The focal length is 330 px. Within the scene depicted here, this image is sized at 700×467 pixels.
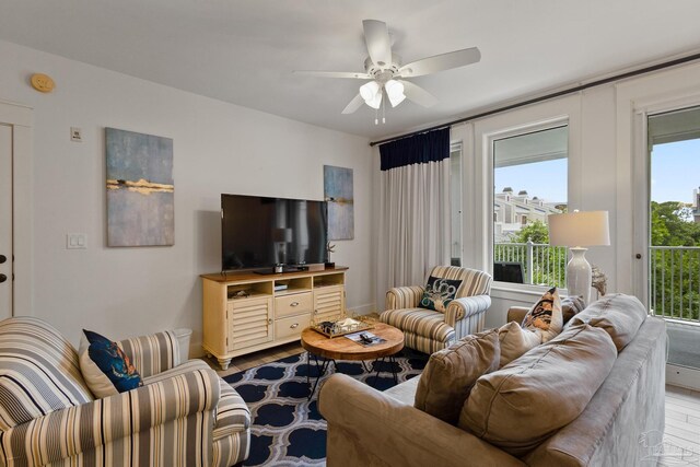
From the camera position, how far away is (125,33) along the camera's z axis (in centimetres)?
225

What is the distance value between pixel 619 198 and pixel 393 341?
232 cm

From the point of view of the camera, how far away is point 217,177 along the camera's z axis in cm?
339

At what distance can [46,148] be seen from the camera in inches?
98.8

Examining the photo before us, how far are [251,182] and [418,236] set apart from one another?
7.01 ft

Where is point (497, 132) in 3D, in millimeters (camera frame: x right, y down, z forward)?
(1617, -1106, 3592)

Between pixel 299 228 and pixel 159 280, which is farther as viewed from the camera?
pixel 299 228

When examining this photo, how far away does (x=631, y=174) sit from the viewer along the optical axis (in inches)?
108

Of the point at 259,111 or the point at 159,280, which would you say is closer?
the point at 159,280

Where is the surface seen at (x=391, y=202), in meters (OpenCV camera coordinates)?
(0.57, -0.42, 4.52)

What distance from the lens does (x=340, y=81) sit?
2932mm

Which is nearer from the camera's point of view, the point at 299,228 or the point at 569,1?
the point at 569,1

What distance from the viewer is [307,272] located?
11.6 feet

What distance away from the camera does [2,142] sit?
2.36m

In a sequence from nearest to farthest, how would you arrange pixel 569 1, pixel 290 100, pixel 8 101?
1. pixel 569 1
2. pixel 8 101
3. pixel 290 100

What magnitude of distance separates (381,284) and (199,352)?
2.49 meters

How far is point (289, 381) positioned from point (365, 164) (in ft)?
10.4

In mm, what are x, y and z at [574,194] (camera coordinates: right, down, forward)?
(2089, -366, 3037)

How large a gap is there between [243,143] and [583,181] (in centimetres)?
339

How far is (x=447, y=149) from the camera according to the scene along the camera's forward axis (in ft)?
12.8

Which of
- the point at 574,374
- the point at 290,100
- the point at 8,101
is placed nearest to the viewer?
the point at 574,374

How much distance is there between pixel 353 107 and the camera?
2.74 m

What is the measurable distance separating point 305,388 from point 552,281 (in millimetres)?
2658
